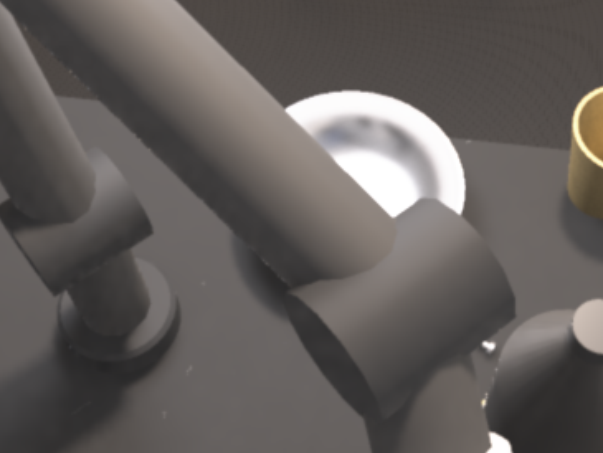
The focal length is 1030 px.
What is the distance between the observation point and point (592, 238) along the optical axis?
887 mm

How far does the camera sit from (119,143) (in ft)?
3.13

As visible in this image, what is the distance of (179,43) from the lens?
44.3 cm

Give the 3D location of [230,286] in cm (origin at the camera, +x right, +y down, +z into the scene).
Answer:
(-5.9, 5.1, 88.1)

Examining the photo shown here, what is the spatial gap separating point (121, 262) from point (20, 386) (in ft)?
0.57

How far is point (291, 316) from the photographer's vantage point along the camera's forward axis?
47.3 centimetres

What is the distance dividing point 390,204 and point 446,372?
473 millimetres

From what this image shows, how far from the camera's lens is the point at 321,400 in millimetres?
829

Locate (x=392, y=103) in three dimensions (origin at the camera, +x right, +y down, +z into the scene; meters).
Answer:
(0.080, -0.109, 0.903)

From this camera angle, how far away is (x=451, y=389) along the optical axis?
443 mm

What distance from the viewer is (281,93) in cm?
192.0

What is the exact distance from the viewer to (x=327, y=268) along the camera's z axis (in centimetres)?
43.9

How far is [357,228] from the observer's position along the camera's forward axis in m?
0.44

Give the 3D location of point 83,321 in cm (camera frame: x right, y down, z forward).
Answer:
(-17.1, 7.5, 83.4)
